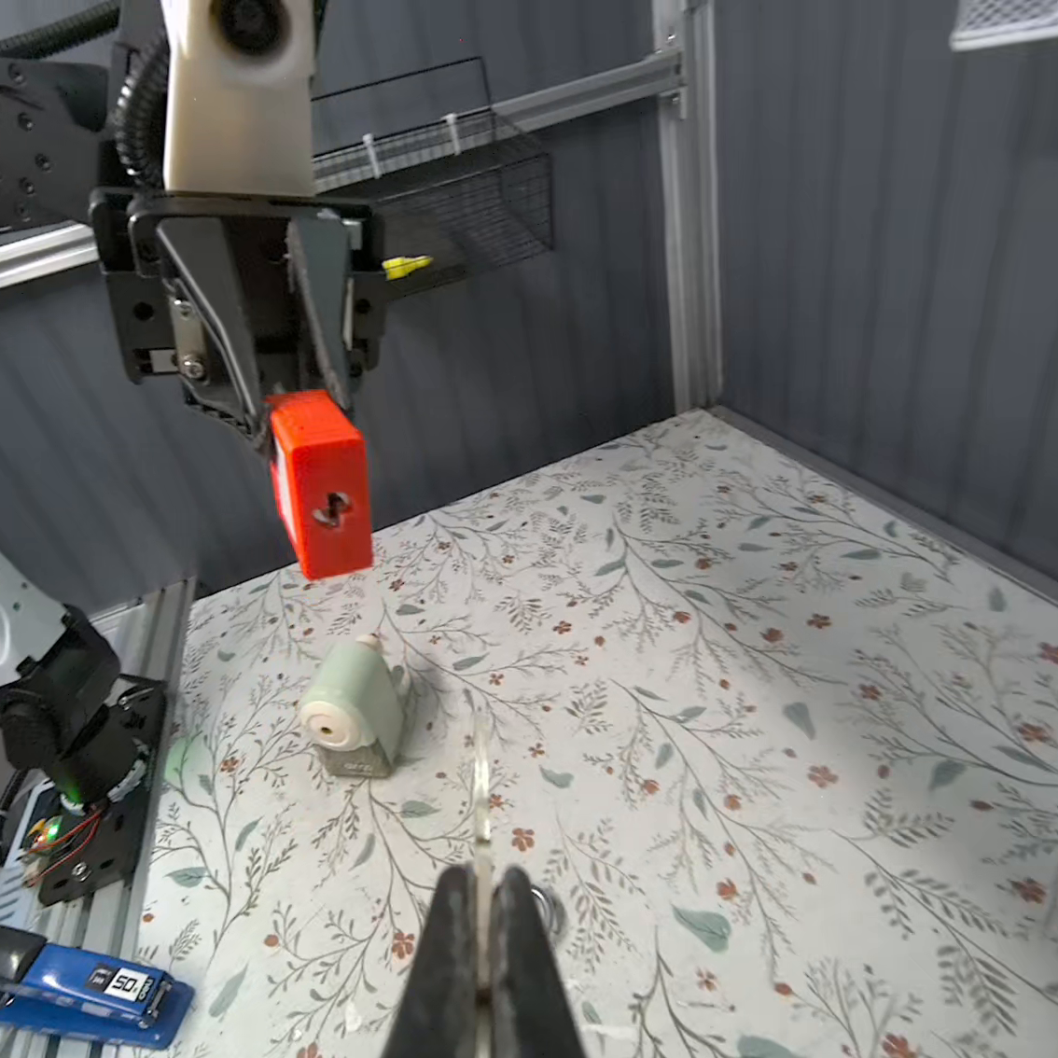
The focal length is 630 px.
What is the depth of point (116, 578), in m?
0.79
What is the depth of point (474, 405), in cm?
82.4
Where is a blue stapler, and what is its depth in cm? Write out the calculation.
Pixel: (56, 989)
Endpoints: (50, 1033), (74, 949)
Span in the image = √((74 − 50)² + (1033 − 949)²) = 87 px
Real span ≈ 5.4 cm
Distance = focal length × real span / span in the image = 630 × 5.4 / 87 = 39.1 cm
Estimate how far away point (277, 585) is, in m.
0.75
